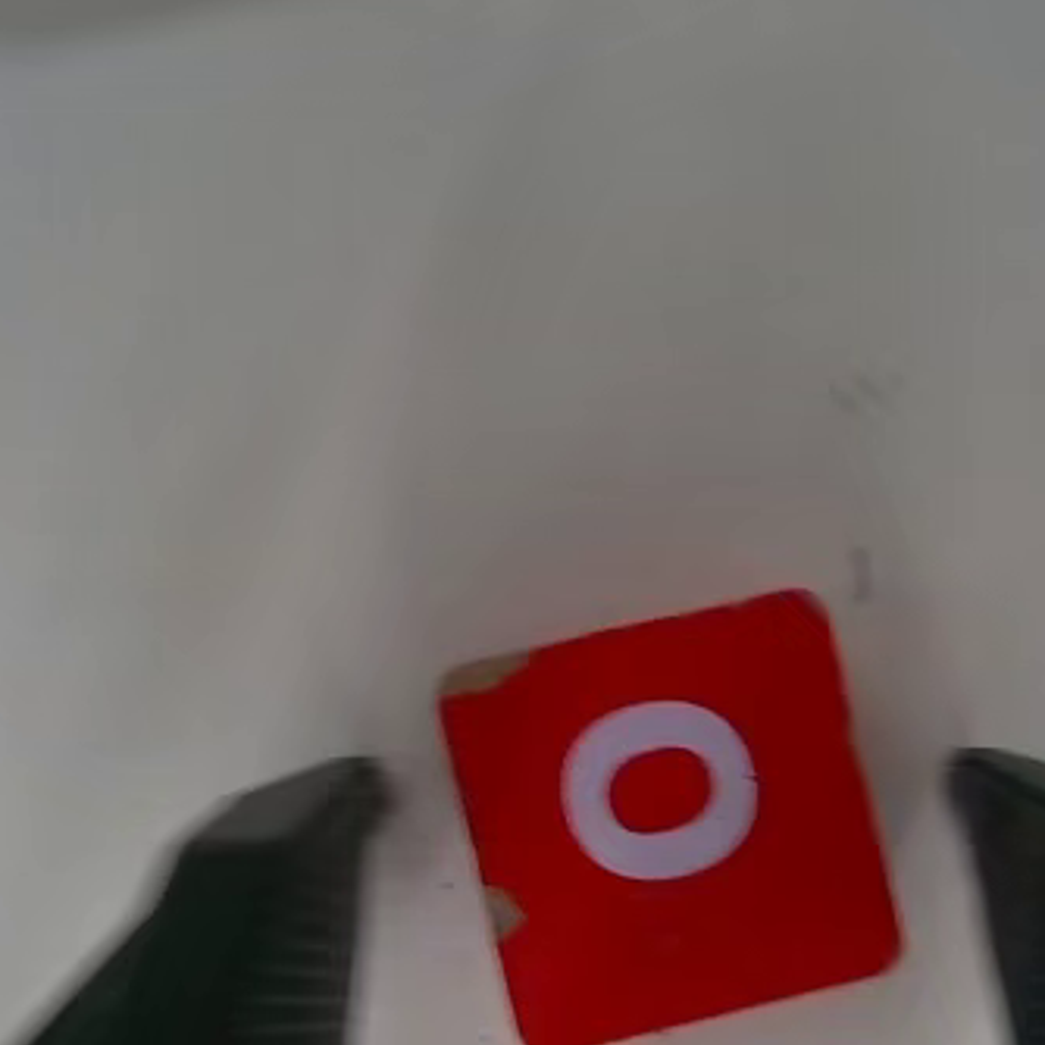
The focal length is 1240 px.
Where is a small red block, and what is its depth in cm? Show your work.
Position in the image: (680, 865)
Edge pixels: (623, 626), (719, 1012)
Span in pixels = √((719 − 623)² + (1012 − 626)²) = 398 px
True span ≈ 3.2 cm
Distance = focal length × true span ÷ span in pixels = 1240 × 3.2 ÷ 398 = 10.0 cm
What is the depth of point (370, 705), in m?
0.106
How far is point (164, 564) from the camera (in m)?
0.105
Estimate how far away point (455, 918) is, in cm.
10.7
